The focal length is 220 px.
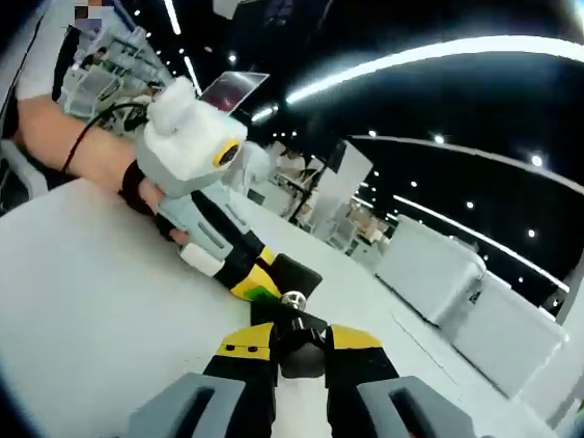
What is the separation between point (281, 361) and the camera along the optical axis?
98 millimetres

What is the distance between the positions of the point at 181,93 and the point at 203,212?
0.095m

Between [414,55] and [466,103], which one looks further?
[466,103]

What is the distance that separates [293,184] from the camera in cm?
206.4

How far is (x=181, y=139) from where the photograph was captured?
0.407 ft

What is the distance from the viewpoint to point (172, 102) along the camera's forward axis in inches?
4.34

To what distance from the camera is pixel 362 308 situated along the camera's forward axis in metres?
0.364

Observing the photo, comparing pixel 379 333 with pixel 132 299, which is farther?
pixel 379 333

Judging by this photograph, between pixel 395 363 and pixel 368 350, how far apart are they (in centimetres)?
21.7

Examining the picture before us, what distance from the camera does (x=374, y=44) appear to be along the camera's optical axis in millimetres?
1910

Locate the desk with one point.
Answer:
(59, 302)

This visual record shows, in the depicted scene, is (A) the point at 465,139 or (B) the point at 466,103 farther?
(A) the point at 465,139

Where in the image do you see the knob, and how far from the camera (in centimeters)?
(297,344), 9.9 centimeters

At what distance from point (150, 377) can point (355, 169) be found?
5.280 m

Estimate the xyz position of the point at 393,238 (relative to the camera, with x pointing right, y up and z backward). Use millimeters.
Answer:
(428, -81, -855)

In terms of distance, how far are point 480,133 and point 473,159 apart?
679 mm

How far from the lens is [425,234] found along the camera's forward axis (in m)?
0.719

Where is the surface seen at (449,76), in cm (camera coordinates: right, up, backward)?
(180.2, 168.3, -164.4)

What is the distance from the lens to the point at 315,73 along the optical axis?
10.275 ft
